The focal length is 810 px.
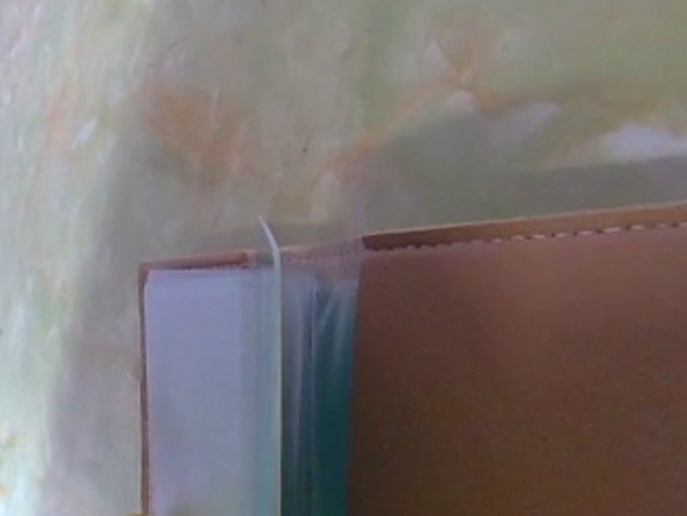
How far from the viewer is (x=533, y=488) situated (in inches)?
3.69

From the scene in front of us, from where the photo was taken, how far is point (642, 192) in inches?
3.82

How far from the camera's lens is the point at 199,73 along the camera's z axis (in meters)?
0.21

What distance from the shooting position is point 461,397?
0.10 metres

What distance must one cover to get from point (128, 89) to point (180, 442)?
0.445 ft

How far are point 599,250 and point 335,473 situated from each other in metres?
0.05

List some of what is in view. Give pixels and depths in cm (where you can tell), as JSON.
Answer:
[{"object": "teal card", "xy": [333, 413], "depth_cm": 12.0}, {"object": "thin blue-grey pocket leaf", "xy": [271, 395]}]

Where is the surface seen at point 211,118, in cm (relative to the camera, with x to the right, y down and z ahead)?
(-3.3, -3.4, 19.8)

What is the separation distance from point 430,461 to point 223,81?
11.9 centimetres

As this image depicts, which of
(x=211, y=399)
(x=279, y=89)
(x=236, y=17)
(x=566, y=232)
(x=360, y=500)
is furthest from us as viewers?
(x=236, y=17)

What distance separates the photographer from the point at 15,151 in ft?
1.27

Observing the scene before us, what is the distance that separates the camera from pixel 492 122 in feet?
0.39

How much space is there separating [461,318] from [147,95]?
162 millimetres

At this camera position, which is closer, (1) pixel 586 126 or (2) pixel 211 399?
(1) pixel 586 126

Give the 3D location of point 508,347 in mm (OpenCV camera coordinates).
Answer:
(19, 11, 98)

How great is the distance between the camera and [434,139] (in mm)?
128

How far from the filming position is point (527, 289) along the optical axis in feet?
0.32

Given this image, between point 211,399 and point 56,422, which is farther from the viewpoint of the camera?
point 56,422
